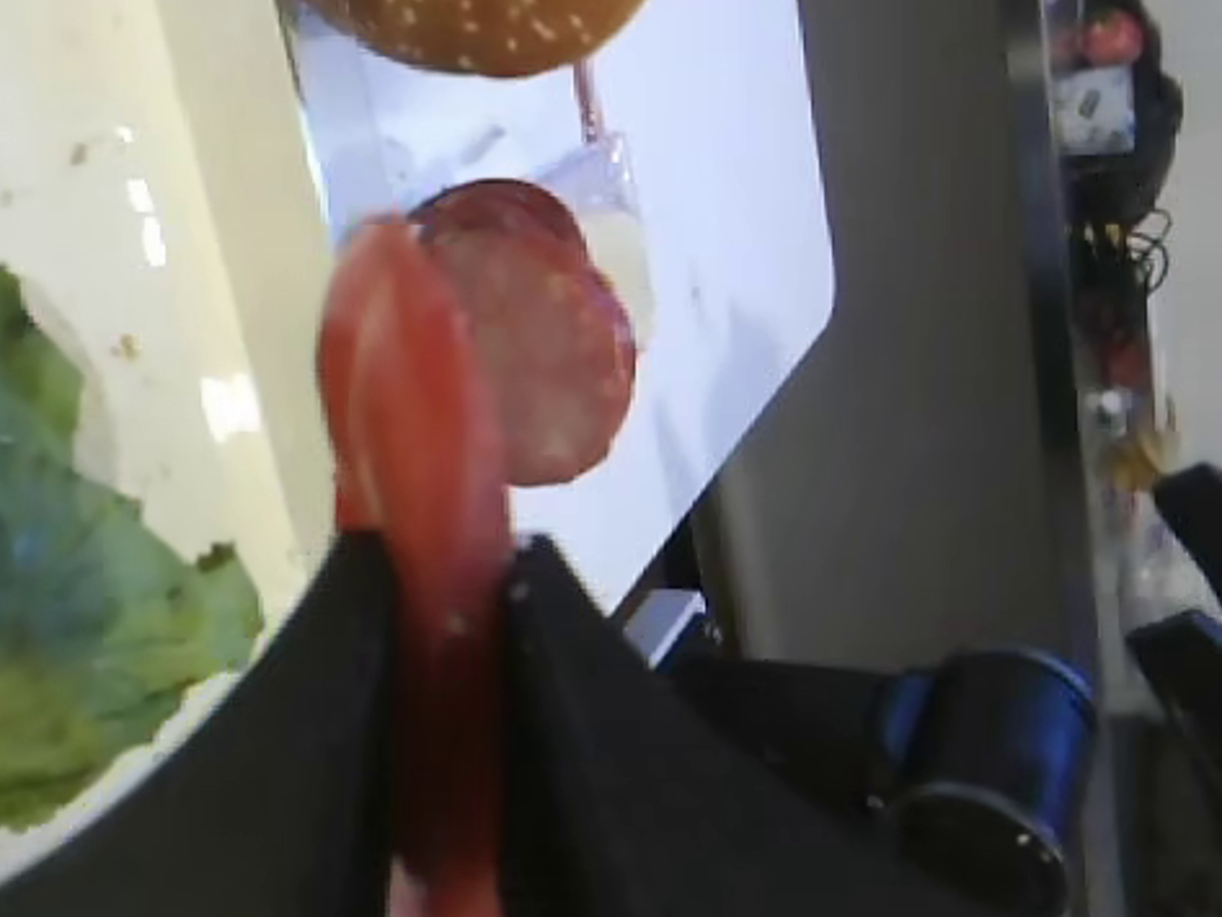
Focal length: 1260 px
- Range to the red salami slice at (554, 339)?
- ~27.3cm
